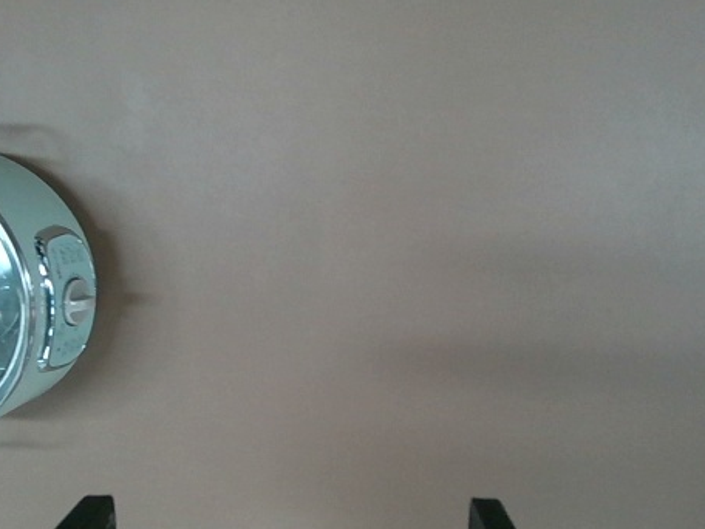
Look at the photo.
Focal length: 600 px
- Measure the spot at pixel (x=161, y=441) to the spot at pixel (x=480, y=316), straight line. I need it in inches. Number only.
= 13.6
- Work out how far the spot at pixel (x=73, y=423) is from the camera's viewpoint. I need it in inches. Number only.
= 23.4
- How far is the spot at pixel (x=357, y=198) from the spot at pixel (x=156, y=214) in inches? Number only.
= 7.6
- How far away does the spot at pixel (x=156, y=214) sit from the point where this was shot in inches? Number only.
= 22.6
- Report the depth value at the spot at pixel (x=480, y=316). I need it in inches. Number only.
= 23.1
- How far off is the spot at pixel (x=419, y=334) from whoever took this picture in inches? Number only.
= 23.2
